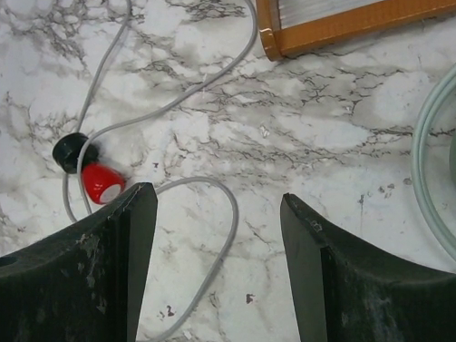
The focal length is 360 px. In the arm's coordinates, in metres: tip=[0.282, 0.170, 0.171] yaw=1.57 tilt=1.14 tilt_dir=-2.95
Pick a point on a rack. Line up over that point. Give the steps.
Rack: pixel (389, 14)
Where the gripper would land: (300, 219)
Offset right in the picture ≈ 0.084 m
Offset up in the picture ≈ 0.145 m
Picture right, in the arm's axes = (cos(yaw), sin(yaw)) = (cos(1.57), sin(1.57)) = (0.001, 1.000)
Picture up, in the arm's axes = (-sin(yaw), cos(yaw)) = (-1.000, 0.001)
Move = offset right × picture right + offset up × picture up = 0.084 × (0.001, 1.000) + 0.145 × (-1.000, 0.001) = (-0.145, 0.084) m
Goal = tip + move = (0.282, 0.170) + (-0.145, 0.084) = (0.137, 0.254) m
Distance to move = √((-0.145)² + 0.084²) = 0.168 m
Lined up already (within 0.02 m)? 0.168 ≥ 0.02, so no
